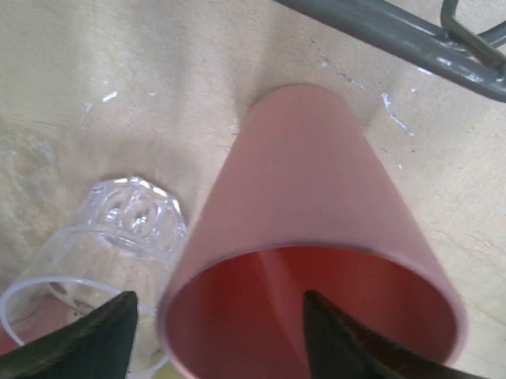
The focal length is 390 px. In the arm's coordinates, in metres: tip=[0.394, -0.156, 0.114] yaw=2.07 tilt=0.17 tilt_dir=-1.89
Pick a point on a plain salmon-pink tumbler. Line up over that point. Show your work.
Plain salmon-pink tumbler: pixel (306, 212)
Where the gripper would land: (219, 298)
Error right in the image ≈ 0.026 m
Error up in the image ≈ 0.056 m
Image right, in the arm's axes = (cos(yaw), sin(yaw)) = (cos(2.07), sin(2.07)) = (-0.479, 0.878)
Image up, in the arm's axes = (-sin(yaw), cos(yaw)) = (-0.878, -0.479)
Move = error right × image right + error up × image up = 0.026 × (-0.479, 0.878) + 0.056 × (-0.878, -0.479) = (-0.062, -0.004) m
New position = tip + move = (0.394, -0.156) + (-0.062, -0.004) = (0.332, -0.160) m
Length of the move = √((-0.062)² + (-0.004)²) = 0.062 m
Already lined up (within 0.02 m)? 0.062 ≥ 0.02, so no
